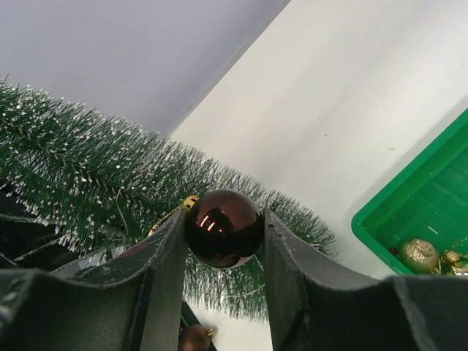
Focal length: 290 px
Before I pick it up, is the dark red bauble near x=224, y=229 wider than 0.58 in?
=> Yep
